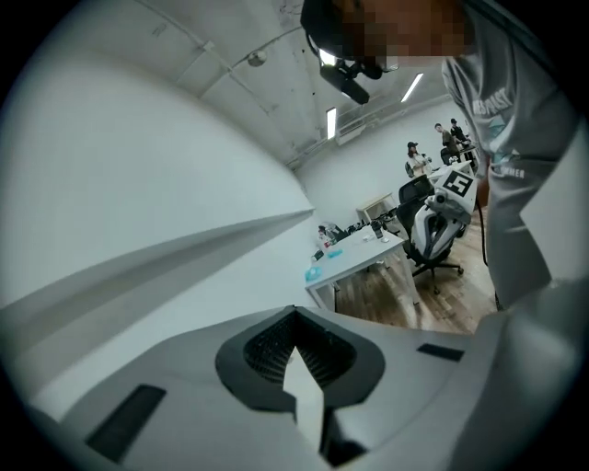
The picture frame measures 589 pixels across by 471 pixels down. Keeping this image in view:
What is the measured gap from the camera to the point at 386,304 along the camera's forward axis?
56.81 inches

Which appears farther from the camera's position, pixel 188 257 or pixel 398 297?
pixel 398 297

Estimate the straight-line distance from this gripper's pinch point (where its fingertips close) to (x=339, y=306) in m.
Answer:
2.183

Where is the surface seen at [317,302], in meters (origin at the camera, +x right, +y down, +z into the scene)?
(0.251, 0.691, 1.399)

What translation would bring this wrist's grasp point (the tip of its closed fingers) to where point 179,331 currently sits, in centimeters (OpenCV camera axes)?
(-40.1, 26.7, 22.7)

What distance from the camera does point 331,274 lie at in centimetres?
134.5

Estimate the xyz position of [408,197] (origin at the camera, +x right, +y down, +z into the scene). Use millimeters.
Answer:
(1052, -376, 1051)

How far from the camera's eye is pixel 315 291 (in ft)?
4.579

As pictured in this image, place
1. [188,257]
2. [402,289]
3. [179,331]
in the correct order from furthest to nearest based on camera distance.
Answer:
1. [402,289]
2. [188,257]
3. [179,331]

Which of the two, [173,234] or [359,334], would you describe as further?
[173,234]

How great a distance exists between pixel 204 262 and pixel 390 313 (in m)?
1.819

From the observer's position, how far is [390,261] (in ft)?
7.199

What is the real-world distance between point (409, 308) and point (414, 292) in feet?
0.820

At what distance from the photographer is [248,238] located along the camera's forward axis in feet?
3.184

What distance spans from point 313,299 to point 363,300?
0.862 metres

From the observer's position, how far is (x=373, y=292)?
5.815ft

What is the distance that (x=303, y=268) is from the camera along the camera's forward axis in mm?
1626

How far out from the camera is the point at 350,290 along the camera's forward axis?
216.9cm

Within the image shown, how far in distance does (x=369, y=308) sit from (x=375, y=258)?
834mm

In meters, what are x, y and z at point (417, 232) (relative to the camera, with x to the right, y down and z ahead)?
(0.246, -0.011, 0.225)

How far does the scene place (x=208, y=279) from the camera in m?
0.554

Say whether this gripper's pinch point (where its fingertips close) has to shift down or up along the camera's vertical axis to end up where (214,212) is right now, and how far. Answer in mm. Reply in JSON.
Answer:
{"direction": "up", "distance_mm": 160}

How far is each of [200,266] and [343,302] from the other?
205.3 centimetres

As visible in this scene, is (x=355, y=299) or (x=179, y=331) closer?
(x=179, y=331)

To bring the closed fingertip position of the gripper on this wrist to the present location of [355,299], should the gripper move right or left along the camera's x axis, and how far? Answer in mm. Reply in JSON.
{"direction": "right", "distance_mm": 899}

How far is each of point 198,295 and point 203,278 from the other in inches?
3.30

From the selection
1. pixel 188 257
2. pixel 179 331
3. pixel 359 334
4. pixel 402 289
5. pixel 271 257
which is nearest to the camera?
pixel 359 334
